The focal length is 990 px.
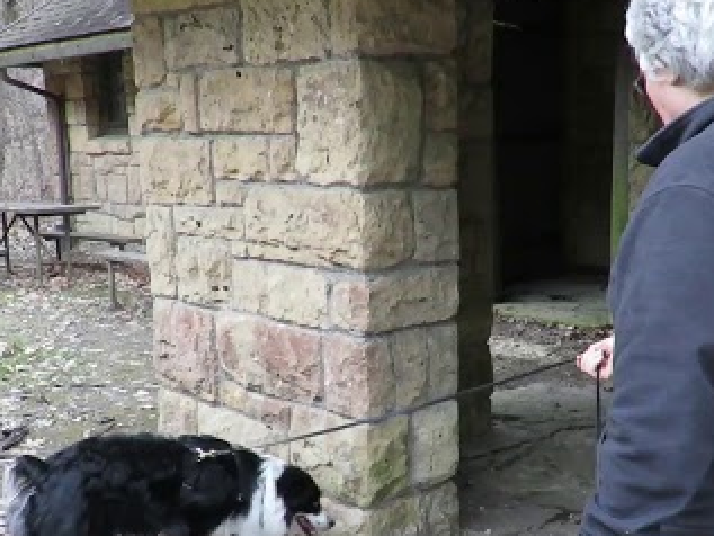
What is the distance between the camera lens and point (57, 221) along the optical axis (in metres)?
14.1

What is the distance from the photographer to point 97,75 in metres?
13.2

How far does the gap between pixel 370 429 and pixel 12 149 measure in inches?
678

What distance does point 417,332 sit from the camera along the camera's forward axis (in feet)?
12.5

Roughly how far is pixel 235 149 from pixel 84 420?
2561mm

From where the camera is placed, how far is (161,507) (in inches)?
135

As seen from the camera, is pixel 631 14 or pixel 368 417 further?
pixel 368 417

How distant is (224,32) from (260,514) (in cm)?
192

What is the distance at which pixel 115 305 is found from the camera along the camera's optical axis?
32.7ft

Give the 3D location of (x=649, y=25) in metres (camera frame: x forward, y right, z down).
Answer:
(1.88, 0.55, -0.45)

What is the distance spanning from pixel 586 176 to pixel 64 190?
688 centimetres

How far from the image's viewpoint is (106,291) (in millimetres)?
11020

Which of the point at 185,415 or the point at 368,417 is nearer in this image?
the point at 368,417

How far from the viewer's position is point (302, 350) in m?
3.89

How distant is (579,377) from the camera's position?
7031 mm

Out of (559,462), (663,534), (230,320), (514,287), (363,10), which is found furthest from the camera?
(514,287)

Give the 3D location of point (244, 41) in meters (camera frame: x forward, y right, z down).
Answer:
(4.00, -0.44, -0.88)

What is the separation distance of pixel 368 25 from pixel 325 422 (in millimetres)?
1477

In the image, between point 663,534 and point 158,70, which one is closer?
point 663,534

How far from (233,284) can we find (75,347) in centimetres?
425

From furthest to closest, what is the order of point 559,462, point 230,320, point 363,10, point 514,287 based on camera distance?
point 514,287, point 559,462, point 230,320, point 363,10

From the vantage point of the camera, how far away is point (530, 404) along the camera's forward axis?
251 inches

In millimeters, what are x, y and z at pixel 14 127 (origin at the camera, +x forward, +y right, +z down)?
(19154, -6397, -2609)
